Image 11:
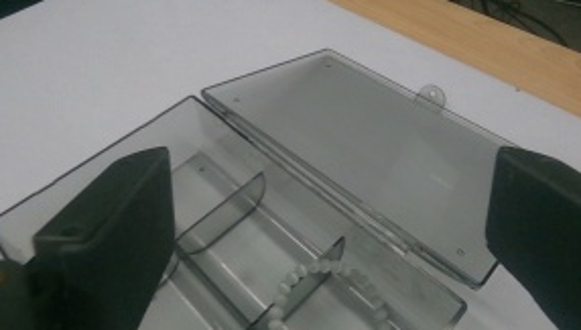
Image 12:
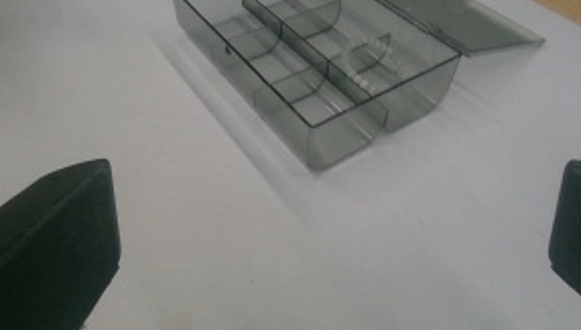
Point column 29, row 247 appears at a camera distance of 0.062 meters.
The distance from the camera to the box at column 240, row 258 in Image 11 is 0.234 meters.
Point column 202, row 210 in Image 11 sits 0.258 meters from the camera.
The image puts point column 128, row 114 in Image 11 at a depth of 0.317 meters.
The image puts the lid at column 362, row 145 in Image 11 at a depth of 0.283 meters.
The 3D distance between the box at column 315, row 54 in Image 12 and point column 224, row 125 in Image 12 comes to 0.085 meters.
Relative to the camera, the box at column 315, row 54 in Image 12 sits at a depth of 0.317 meters.
